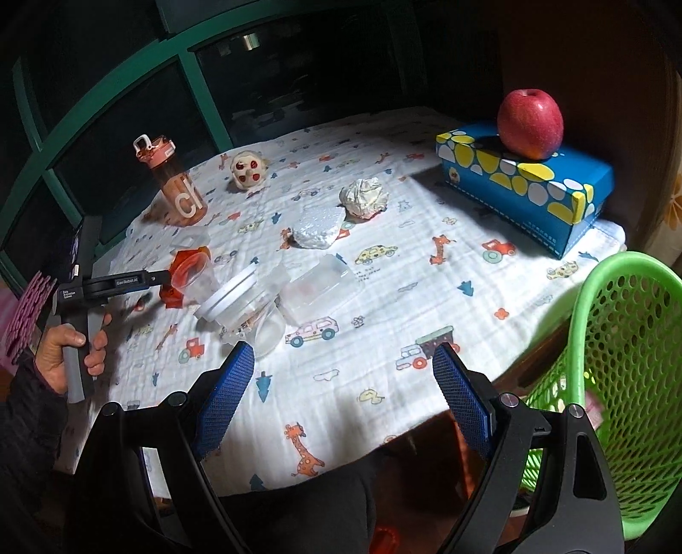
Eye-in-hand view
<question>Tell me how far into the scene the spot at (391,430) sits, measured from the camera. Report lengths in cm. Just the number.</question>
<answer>16.8</answer>
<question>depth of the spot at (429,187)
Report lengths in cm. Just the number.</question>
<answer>37.7</answer>
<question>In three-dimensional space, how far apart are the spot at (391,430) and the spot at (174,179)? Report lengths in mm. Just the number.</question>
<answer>569</answer>
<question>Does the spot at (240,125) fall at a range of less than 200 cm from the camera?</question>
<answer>yep</answer>
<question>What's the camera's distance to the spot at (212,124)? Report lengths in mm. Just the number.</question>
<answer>575</answer>
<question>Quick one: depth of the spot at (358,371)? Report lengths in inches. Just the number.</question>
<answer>8.4</answer>
